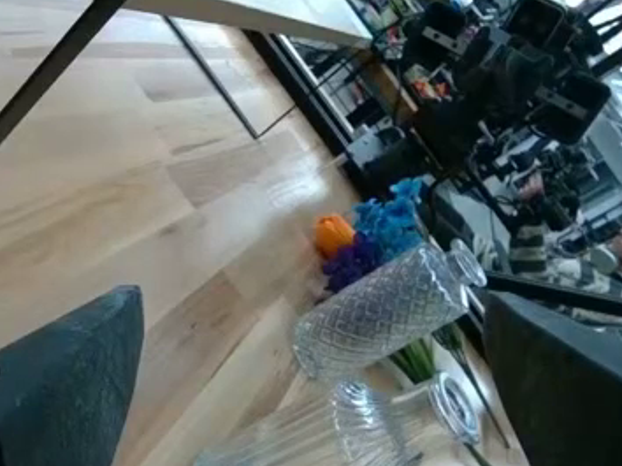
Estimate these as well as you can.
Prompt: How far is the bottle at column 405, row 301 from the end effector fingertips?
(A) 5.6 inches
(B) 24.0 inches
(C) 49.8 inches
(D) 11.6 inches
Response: D

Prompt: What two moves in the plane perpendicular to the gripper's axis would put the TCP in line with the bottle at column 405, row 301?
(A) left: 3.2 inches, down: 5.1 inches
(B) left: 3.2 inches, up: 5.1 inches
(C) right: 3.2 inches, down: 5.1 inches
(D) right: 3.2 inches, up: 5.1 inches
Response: C

